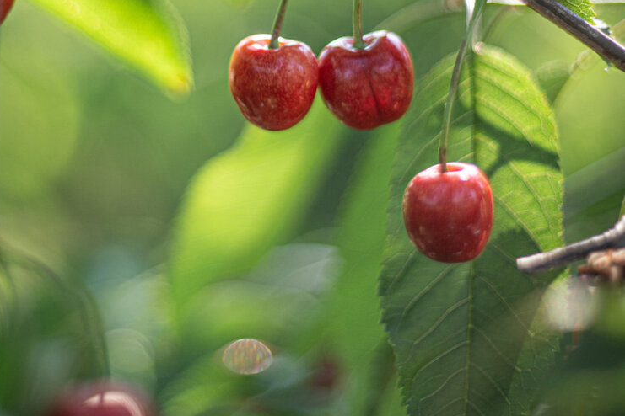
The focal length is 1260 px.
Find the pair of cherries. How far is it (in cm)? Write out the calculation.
Location: (335, 76)
Edges: (230, 80), (412, 80)
Apparent size = 412 - 230 = 182 px
True size ≈ 4.0 cm
Depth = focal length × true size / apparent size = 1260 × 4.0 / 182 = 27.7 cm
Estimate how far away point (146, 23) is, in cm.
30.7
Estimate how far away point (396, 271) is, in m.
0.282
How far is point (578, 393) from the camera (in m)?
0.198
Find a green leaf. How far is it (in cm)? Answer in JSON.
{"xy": [482, 296], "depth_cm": 27.6}
